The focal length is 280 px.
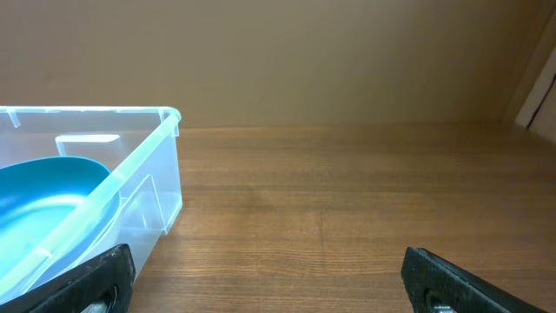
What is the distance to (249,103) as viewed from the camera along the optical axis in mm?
606

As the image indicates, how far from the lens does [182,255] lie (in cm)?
32.4

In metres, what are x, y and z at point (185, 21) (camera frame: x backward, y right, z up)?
(-0.519, -0.167, 0.248)

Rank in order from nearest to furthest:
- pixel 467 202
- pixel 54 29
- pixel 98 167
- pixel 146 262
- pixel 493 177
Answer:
1. pixel 146 262
2. pixel 98 167
3. pixel 467 202
4. pixel 493 177
5. pixel 54 29

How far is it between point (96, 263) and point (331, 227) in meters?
0.314

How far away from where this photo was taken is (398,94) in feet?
1.963

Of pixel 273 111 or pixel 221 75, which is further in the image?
pixel 273 111

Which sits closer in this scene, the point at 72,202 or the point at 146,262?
the point at 146,262

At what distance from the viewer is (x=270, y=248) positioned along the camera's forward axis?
33.0 cm

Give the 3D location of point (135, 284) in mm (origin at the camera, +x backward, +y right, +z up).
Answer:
(-291, -145, -134)

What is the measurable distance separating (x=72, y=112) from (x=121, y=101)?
242 millimetres

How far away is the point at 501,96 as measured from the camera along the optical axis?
23.75 inches

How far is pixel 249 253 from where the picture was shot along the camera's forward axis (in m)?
0.325

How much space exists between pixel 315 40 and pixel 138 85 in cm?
37.1

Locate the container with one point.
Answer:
(152, 161)

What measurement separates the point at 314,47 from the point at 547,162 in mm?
459

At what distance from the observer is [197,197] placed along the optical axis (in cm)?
41.7

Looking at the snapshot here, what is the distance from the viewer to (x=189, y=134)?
602 millimetres
